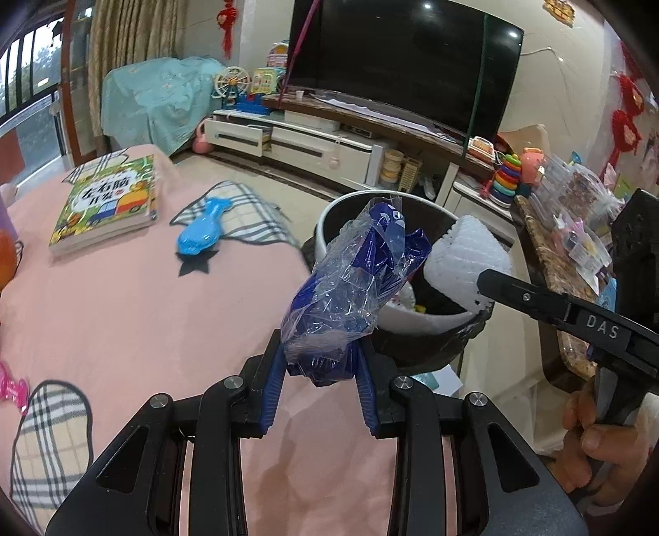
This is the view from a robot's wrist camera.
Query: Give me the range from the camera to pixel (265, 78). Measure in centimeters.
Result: 124.2 cm
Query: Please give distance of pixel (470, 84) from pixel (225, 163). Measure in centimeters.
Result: 147.0 cm
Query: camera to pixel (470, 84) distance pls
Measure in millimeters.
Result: 732 mm
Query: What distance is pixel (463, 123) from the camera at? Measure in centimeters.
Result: 88.9 cm
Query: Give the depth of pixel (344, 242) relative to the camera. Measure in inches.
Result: 4.6 in
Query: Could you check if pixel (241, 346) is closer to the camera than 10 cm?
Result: No
